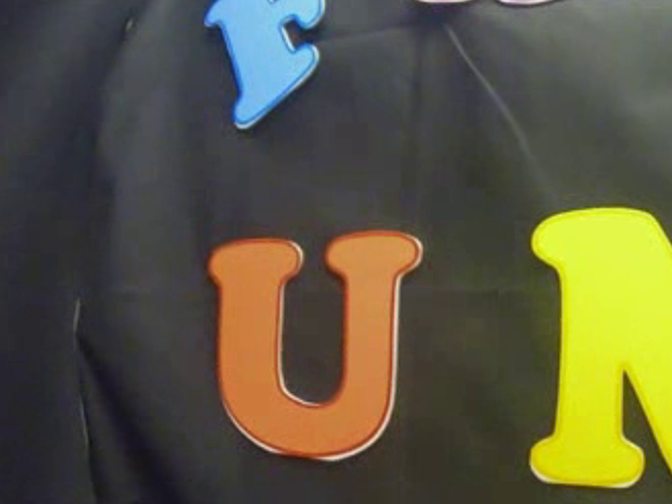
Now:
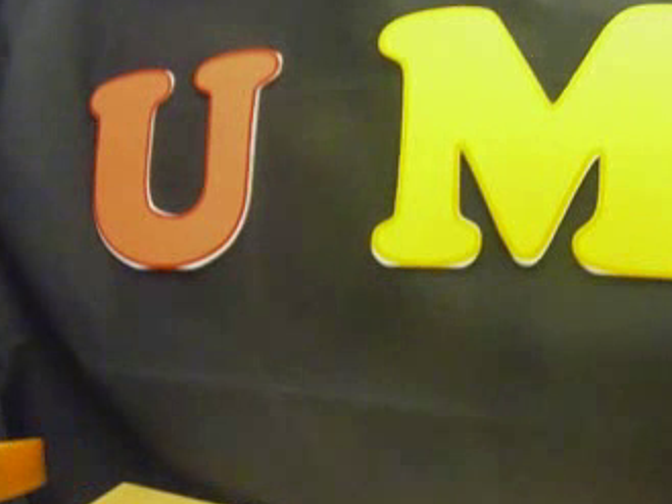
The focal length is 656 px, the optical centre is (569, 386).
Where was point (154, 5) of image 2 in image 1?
[270, 158]
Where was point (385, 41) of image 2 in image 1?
[538, 242]
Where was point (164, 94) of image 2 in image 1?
[292, 269]
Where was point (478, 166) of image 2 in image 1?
[642, 387]
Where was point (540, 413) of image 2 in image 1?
out of view
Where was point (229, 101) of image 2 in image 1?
[367, 287]
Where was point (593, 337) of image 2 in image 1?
out of view
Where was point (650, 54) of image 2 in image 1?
out of view
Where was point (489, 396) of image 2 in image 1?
out of view
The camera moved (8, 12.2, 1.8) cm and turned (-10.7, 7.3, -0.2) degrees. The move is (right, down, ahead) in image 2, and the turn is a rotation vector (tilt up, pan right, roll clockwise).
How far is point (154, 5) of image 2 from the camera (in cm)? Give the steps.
In image 1: (270, 158)
Lens distortion: too large to triangulate
Estimated depth ≈ 58.2 cm
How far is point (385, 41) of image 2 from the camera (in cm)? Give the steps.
In image 1: (538, 242)
Lens distortion: too large to triangulate
Estimated depth ≈ 59.3 cm
